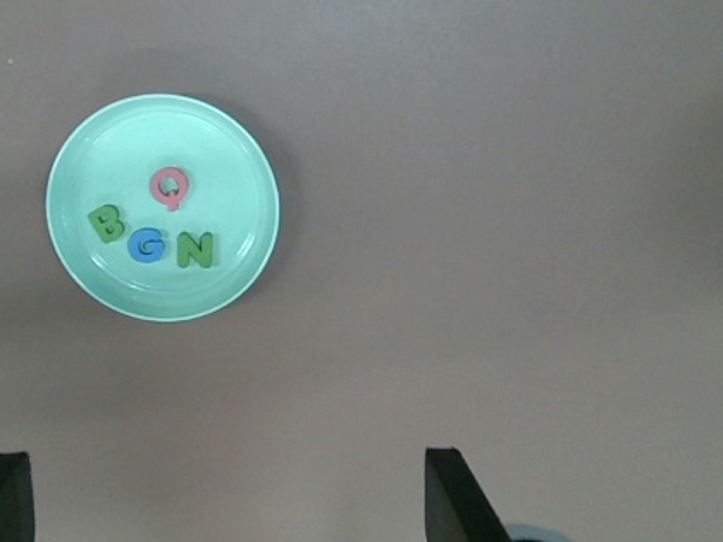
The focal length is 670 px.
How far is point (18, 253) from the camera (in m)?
0.599
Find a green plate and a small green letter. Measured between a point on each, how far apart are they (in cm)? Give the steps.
Green plate: pixel (162, 198), depth ~ 58.5 cm
Small green letter: pixel (190, 250), depth ~ 59.6 cm
Offset in the image plane ~ 5.1 cm
Depth offset = 59.6 - 58.5 = 1.1 cm
Total distance = sqrt(offset in the image plane**2 + depth offset**2) = sqrt(5.1**2 + 1.1**2) = 5.2 cm
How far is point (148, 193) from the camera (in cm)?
58.6
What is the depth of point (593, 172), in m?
0.591
